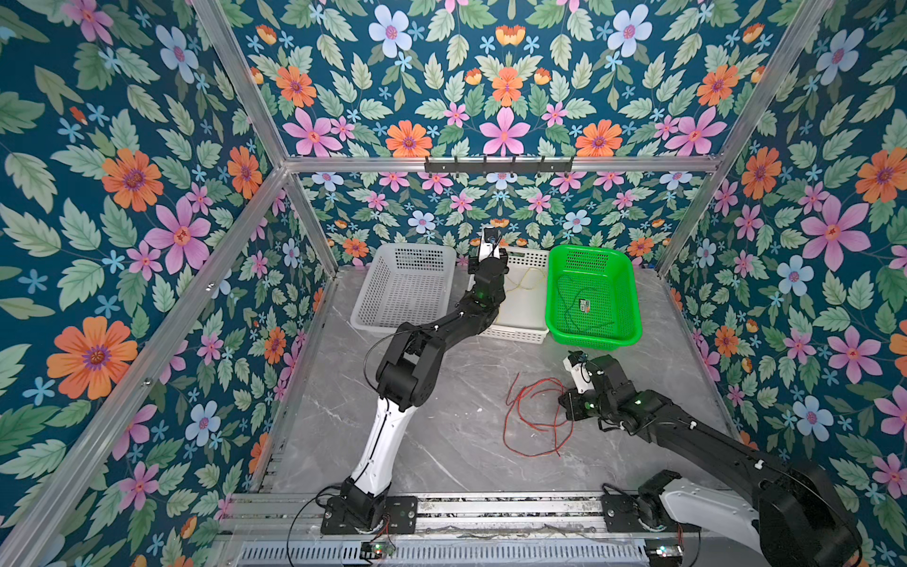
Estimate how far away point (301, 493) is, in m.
0.784
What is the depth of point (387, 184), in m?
1.007
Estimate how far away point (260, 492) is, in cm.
80.3
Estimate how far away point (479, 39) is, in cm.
73.2
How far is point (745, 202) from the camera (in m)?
0.886
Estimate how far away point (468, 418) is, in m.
0.891
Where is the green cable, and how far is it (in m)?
(568, 311), 1.094 m
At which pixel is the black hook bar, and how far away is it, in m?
(513, 166), 0.932 m
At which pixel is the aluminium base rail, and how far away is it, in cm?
(243, 516), 76.7 cm
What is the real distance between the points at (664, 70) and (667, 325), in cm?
68.7
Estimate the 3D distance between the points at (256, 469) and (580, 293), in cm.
102.8
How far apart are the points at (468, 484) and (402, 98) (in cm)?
91.9
